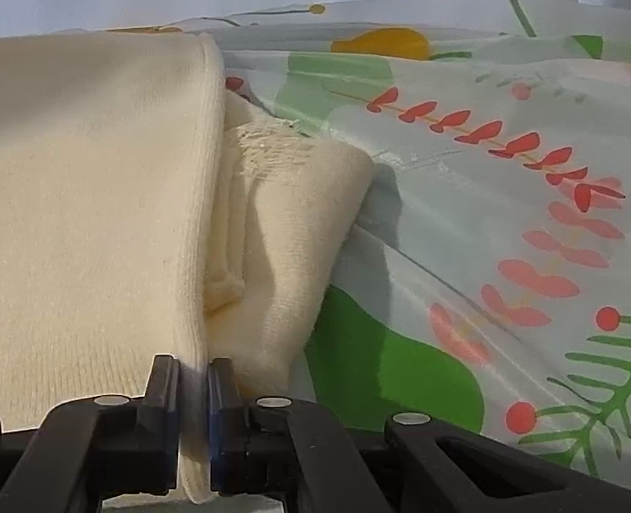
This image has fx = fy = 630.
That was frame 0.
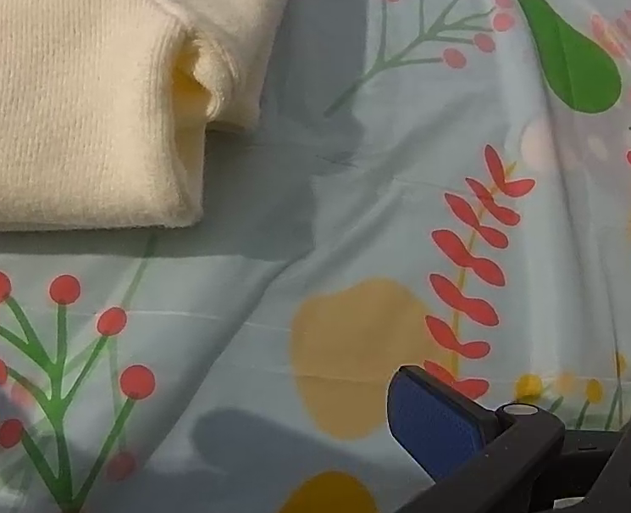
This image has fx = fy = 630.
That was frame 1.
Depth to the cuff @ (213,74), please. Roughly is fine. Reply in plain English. The depth is 0.19m.
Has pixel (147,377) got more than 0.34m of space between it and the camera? no
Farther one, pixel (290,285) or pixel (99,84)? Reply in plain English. Probably pixel (290,285).
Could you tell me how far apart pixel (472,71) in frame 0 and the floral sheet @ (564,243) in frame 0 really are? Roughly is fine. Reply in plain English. My estimate is 0.12m.
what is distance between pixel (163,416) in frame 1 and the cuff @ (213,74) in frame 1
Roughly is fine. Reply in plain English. Around 0.11m, point to point.
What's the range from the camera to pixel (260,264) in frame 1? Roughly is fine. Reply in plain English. That's 0.22m.
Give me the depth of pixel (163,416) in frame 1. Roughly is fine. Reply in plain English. Maybe 0.19m.
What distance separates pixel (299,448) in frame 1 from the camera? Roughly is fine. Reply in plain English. Estimated at 0.20m.
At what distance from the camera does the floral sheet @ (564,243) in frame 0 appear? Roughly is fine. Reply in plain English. It's 0.24m away.
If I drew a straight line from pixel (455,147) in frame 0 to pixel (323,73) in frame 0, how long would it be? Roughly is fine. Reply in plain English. About 0.08m apart.
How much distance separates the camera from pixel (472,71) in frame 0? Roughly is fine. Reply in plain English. I'd say 0.31m.
